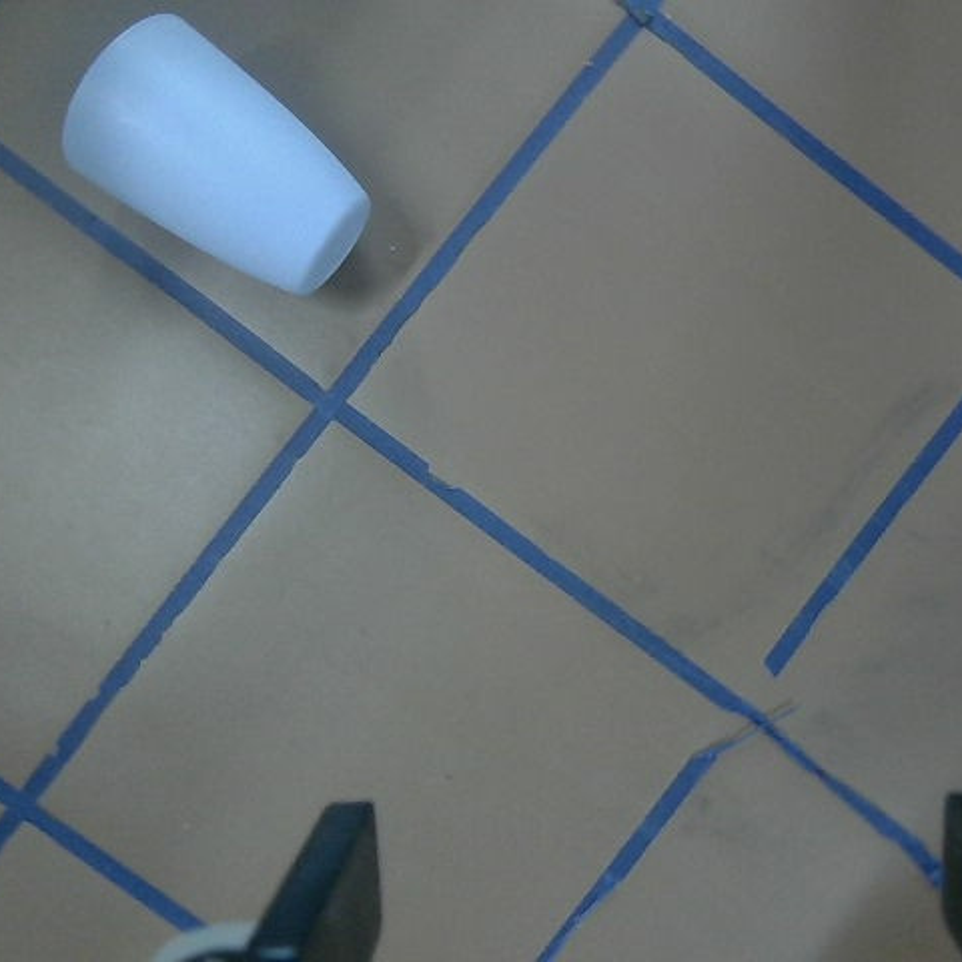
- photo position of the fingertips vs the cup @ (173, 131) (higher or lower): lower
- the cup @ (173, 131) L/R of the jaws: left
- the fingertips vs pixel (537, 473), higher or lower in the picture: lower
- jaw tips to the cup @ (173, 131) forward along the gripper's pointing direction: 23 centimetres
